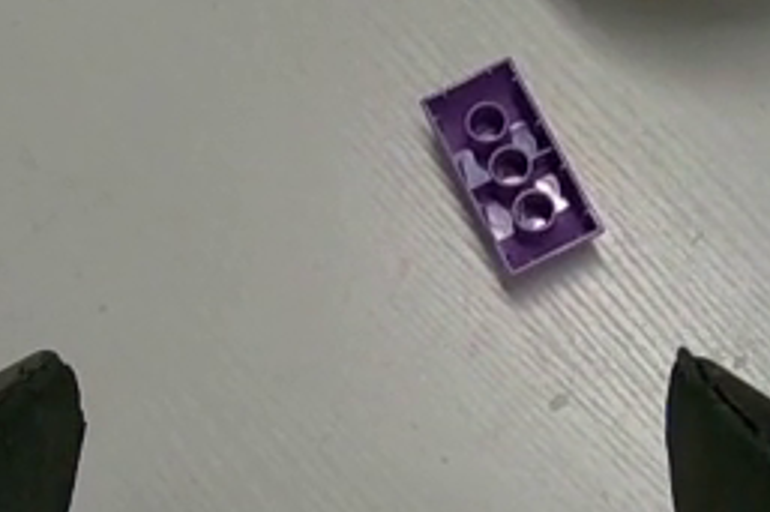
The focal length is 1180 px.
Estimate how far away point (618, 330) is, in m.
0.367
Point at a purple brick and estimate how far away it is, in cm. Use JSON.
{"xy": [528, 205], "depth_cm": 36.6}
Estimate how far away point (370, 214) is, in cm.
38.5
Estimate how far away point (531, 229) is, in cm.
35.7
